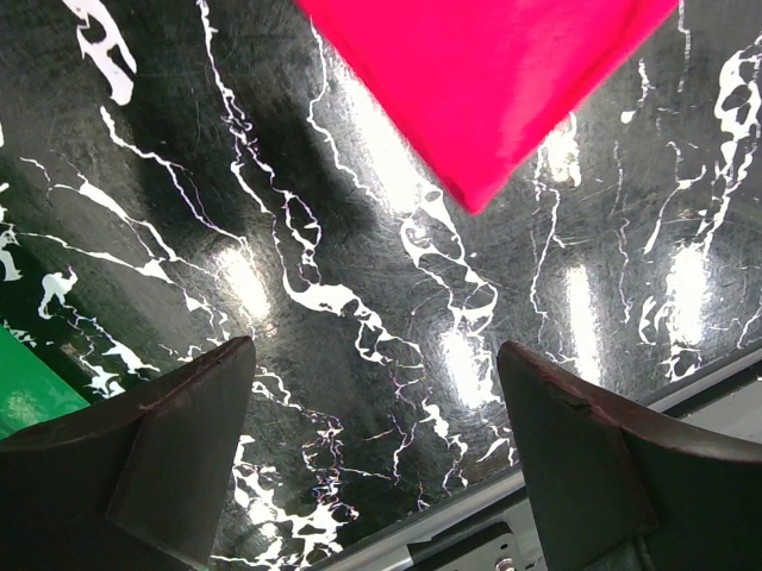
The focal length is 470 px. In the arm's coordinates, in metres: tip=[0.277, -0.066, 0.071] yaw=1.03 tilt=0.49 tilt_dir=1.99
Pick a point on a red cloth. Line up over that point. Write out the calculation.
Red cloth: at (474, 77)
Going straight down, the gripper lands at: (336, 272)
Error right in the image ≈ 0.053 m
Error up in the image ≈ 0.079 m
Image right, in the arm's axes = (cos(yaw), sin(yaw)) = (cos(1.03), sin(1.03)) = (0.515, 0.857)
Image up, in the arm's axes = (-sin(yaw), cos(yaw)) = (-0.857, 0.515)
Move = error right × image right + error up × image up = 0.053 × (0.515, 0.857) + 0.079 × (-0.857, 0.515) = (-0.040, 0.086) m
New position = tip + move = (0.277, -0.066) + (-0.040, 0.086) = (0.237, 0.020) m
Length of the move = √((-0.040)² + 0.086²) = 0.095 m
Lined up to begin with (within 0.02 m)? 0.095 ≥ 0.02, so no
